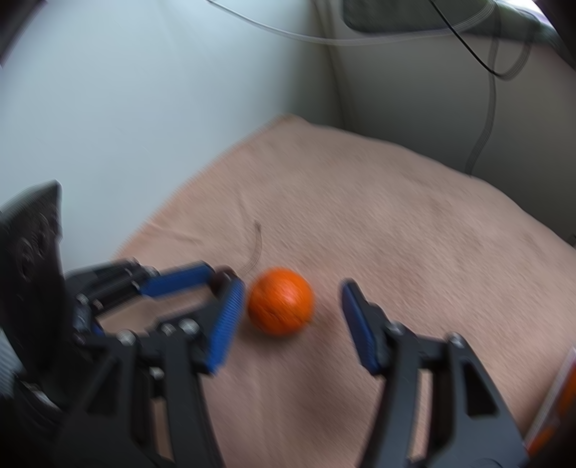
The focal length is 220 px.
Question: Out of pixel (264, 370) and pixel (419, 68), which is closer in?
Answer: pixel (264, 370)

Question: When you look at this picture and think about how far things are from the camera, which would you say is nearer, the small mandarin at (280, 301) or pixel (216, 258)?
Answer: the small mandarin at (280, 301)

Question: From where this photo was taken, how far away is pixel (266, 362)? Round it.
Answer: 12 centimeters

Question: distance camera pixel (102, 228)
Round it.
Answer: 18 centimeters

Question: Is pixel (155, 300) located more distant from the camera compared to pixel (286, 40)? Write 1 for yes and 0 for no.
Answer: 0

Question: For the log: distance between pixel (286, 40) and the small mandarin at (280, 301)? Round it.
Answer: 33 centimeters

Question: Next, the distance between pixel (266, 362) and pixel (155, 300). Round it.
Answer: 12 centimeters

